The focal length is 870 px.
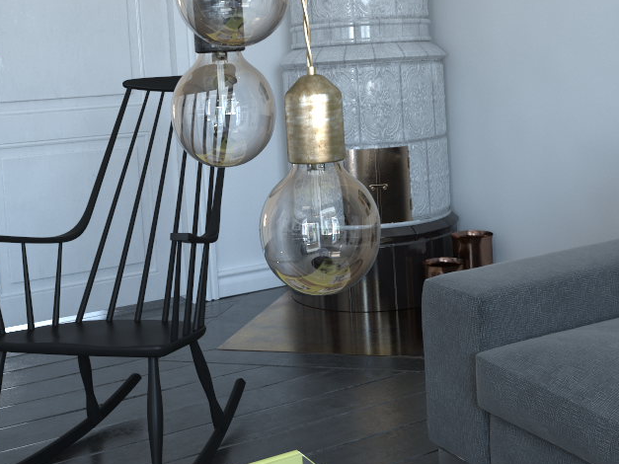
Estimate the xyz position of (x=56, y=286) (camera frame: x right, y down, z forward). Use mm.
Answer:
(-690, 146, 2424)

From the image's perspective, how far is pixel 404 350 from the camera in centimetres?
310

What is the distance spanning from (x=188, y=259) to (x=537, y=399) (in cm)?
237

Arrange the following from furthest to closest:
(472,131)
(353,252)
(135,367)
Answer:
(472,131), (135,367), (353,252)

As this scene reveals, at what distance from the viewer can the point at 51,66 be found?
3559mm

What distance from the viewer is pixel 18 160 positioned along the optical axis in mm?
3557

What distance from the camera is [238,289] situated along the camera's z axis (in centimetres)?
401

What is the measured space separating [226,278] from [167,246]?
1.01 feet

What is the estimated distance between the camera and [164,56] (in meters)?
3.77

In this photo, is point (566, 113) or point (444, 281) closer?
point (444, 281)

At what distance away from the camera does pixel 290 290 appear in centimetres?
402

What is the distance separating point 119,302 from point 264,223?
11.2ft

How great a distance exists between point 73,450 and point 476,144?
6.73ft

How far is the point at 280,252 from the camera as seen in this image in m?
0.51

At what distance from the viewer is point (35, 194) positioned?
3.61m

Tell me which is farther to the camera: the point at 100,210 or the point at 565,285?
the point at 100,210

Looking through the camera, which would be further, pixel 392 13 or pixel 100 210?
pixel 100 210

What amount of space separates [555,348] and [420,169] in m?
1.79

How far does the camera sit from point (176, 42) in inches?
146

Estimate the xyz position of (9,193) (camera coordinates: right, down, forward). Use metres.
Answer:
(-1.22, -0.16, 3.56)

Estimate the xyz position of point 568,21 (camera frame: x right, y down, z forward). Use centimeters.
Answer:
(95, -77, 310)

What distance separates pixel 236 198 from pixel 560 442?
245 cm

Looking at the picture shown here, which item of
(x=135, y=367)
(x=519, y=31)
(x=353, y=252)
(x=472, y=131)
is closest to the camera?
(x=353, y=252)
